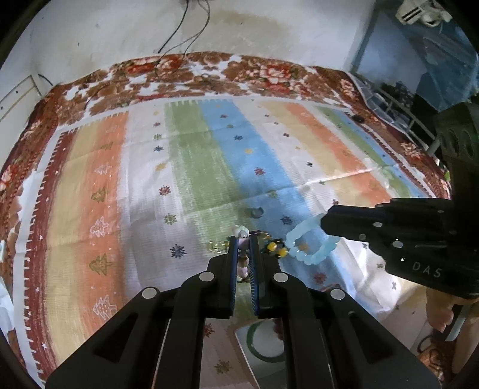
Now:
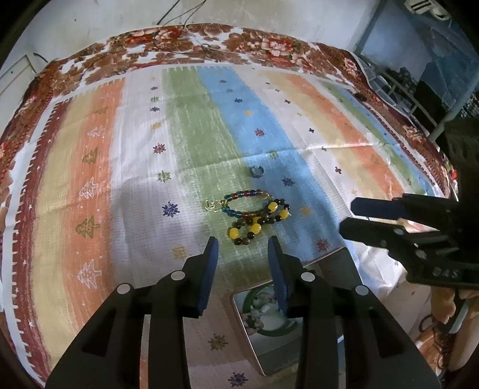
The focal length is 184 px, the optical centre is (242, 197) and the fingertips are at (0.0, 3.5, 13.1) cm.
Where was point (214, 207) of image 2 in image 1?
[218, 248]
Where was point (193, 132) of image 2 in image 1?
[196, 173]
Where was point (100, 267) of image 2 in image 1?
[115, 302]
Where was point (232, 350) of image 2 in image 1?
[235, 373]
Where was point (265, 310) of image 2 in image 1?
[266, 340]
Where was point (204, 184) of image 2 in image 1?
[208, 226]
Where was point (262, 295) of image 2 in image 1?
[262, 327]
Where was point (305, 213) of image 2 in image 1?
[303, 250]
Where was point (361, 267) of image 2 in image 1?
[358, 295]
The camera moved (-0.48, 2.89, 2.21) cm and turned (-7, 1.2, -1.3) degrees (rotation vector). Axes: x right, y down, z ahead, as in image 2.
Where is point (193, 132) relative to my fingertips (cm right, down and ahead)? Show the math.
Same point in image 1: (196, 173)
Lens distortion: too large to triangulate
Depth ≈ 31.1 cm
Right of the camera ≈ -8.9 cm
Down from the camera ≈ -11.9 cm
From the fingertips = (right, down, depth) - fingertips = (-8.9, -11.9, 31.1) - (0.0, 3.5, 13.1) = (-8.9, -15.4, 18.0) cm
Between the fingers? no
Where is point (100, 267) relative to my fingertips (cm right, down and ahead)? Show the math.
Same point in image 1: (115, 302)
Lens distortion: too large to triangulate
Depth ≈ 16.5 cm
Right of the camera ≈ -17.6 cm
Down from the camera ≈ 8.6 cm
From the fingertips = (right, down, depth) - fingertips = (-17.6, 8.6, 16.5) - (0.0, 3.5, 13.1) = (-17.6, 5.1, 3.4) cm
Between the fingers? no
